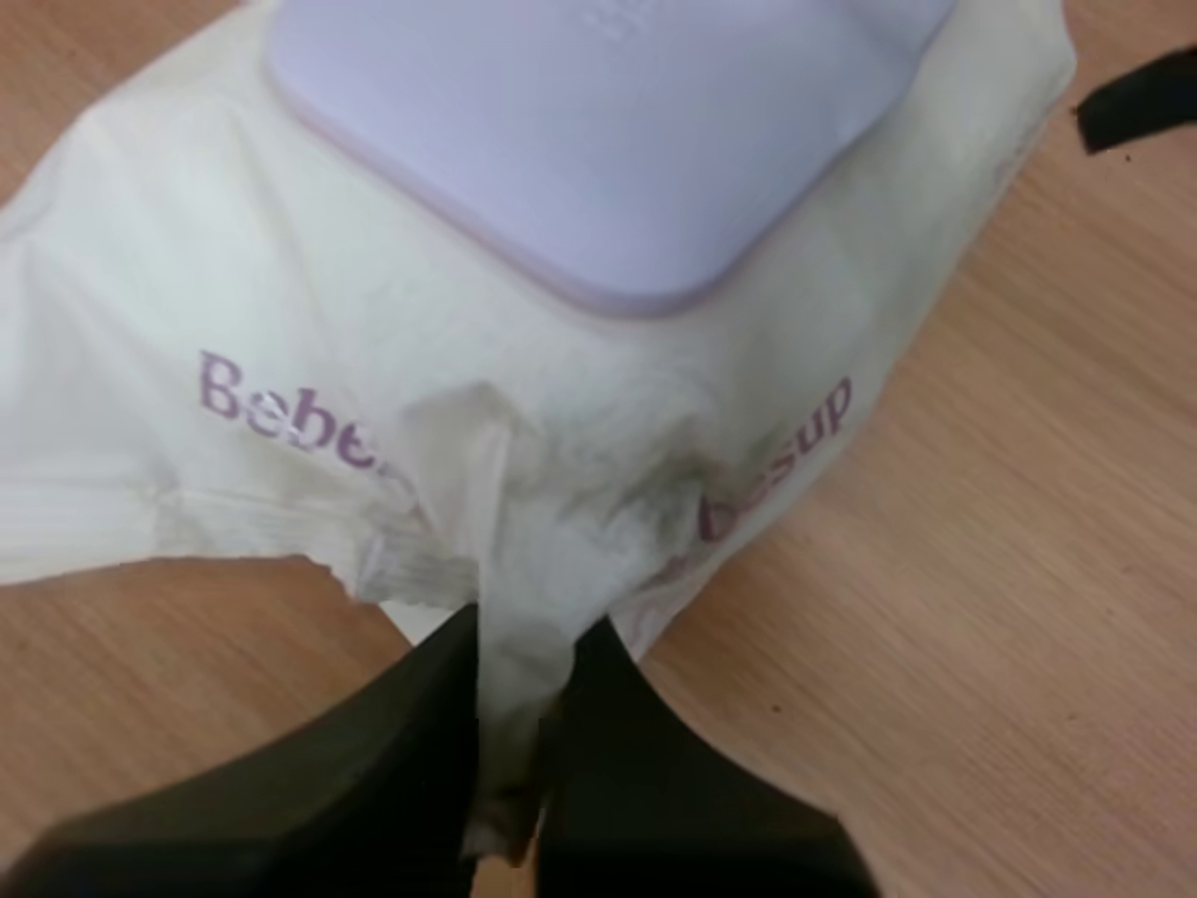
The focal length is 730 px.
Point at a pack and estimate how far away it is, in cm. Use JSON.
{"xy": [283, 318], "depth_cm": 9.5}
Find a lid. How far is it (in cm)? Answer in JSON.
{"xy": [599, 131], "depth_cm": 8.9}
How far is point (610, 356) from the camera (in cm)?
8.7
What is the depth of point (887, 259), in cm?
11.2
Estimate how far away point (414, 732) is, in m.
0.075
